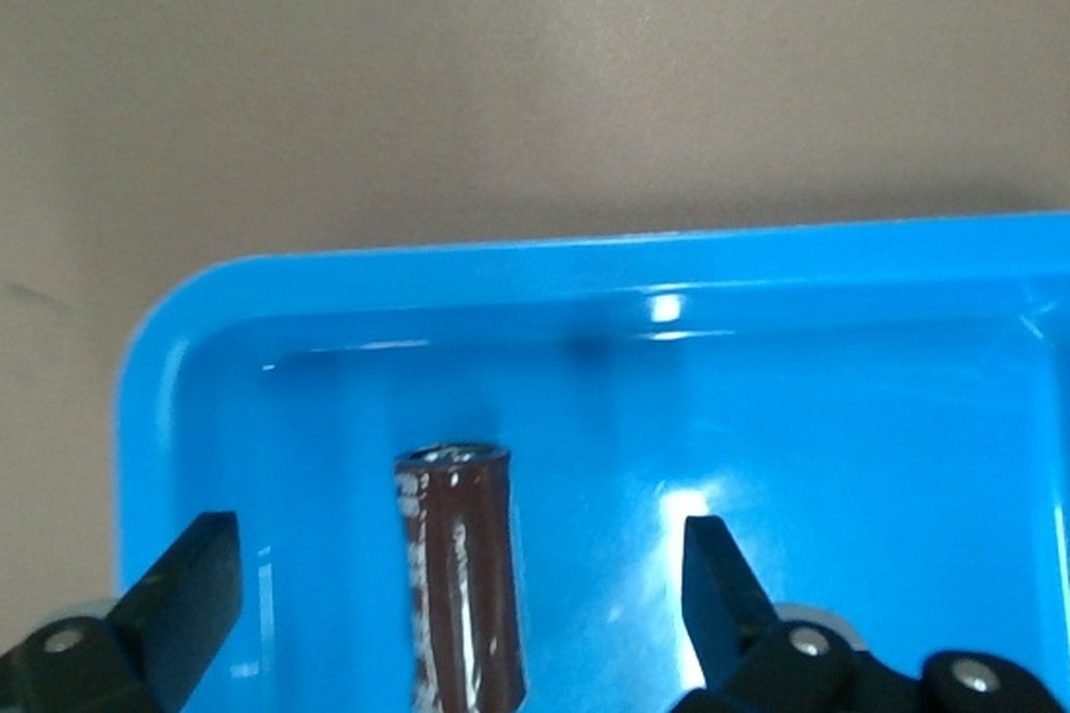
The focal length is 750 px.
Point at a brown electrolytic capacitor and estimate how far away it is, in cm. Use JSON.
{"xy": [458, 580], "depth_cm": 17.8}
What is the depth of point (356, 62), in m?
0.210
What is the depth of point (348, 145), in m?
0.209
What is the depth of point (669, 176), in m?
0.206
